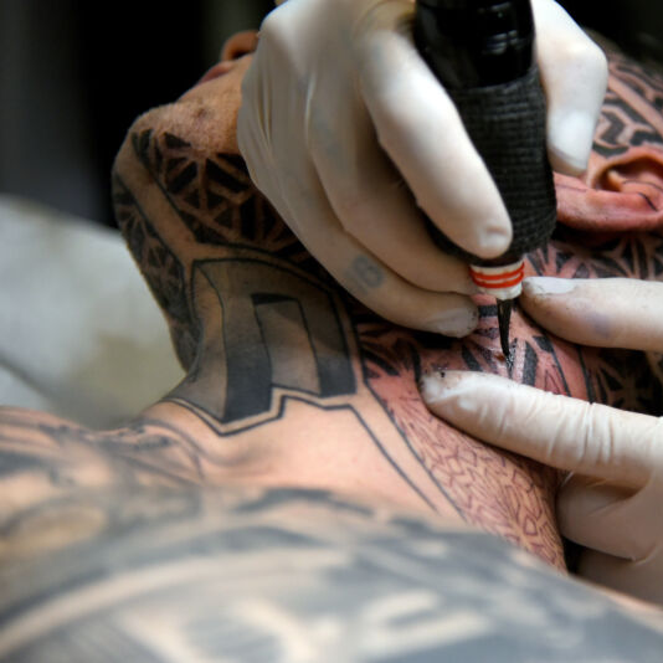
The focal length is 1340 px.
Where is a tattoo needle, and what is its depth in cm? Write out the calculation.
Position in the image: (504, 325)
Opposite edges: (503, 299), (508, 365)
Apparent span = √((508 - 503)² + (365 - 299)²) = 66 px
True span ≈ 1.9 cm
Distance from the camera = focal length × true span / apparent span = 1340 × 1.9 / 66 = 38.6 cm
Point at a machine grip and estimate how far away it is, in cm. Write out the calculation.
Position in the image: (512, 158)
Opposite edges: (504, 83), (519, 257)
Apparent span = √((519 - 504)² + (257 - 83)²) = 175 px
True span ≈ 4.6 cm
Distance from the camera = focal length × true span / apparent span = 1340 × 4.6 / 175 = 35.2 cm
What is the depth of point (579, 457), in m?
0.39
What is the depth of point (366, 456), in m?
0.36
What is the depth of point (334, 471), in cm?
34.7
